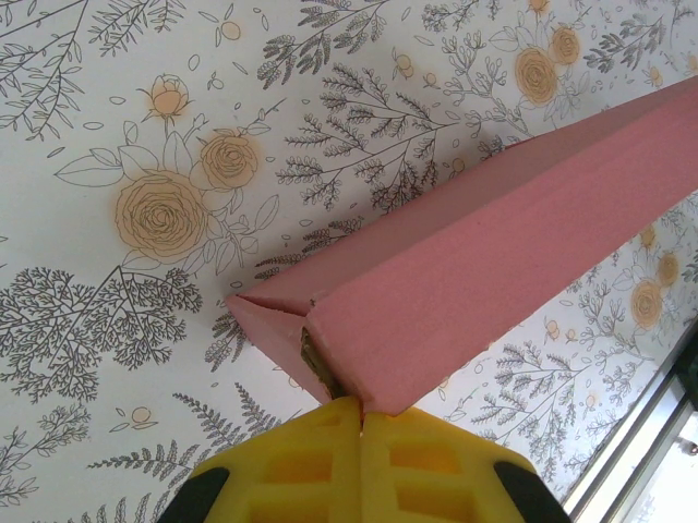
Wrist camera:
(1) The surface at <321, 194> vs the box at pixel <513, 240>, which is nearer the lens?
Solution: the box at pixel <513, 240>
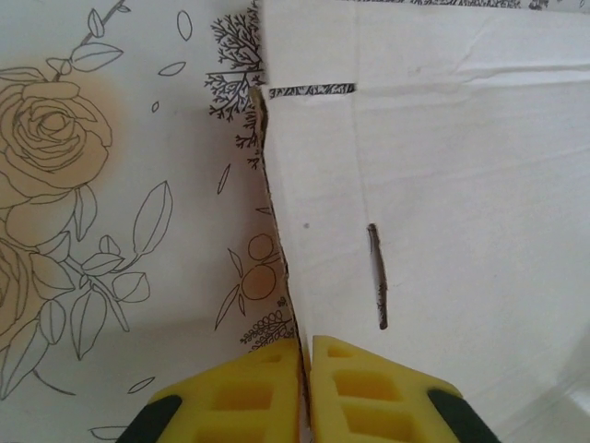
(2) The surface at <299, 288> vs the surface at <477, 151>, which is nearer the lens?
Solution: the surface at <299, 288>
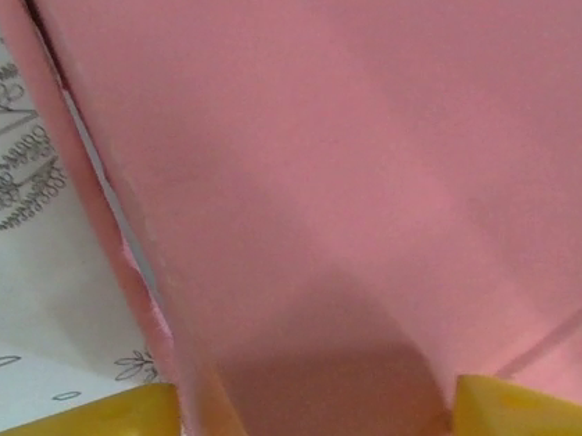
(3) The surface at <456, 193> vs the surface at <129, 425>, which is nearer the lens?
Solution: the surface at <129, 425>
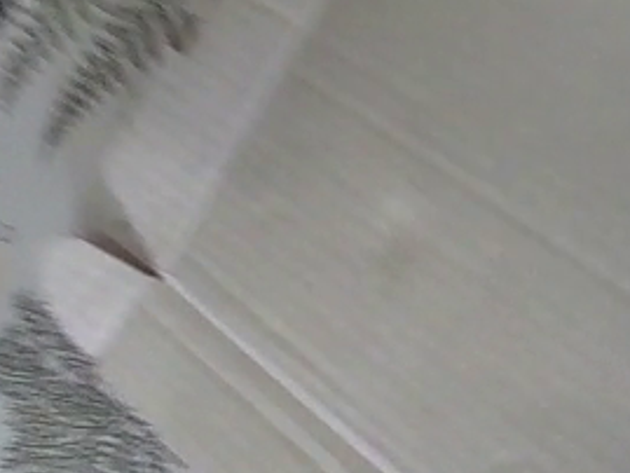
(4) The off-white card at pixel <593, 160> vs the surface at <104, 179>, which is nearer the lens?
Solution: the off-white card at pixel <593, 160>
